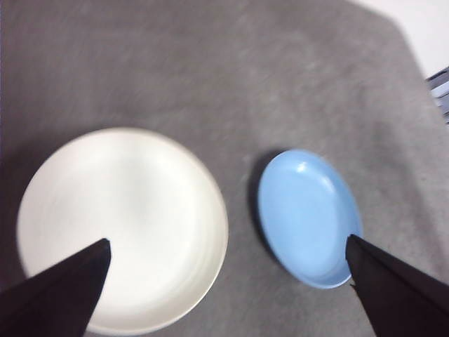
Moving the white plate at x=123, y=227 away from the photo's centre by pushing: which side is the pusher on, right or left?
right

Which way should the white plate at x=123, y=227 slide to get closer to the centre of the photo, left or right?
right

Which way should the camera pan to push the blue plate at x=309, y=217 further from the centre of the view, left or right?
left

